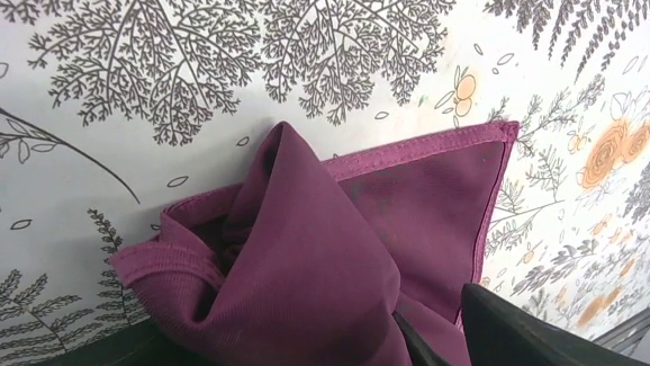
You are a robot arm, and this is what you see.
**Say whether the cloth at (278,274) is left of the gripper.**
Yep

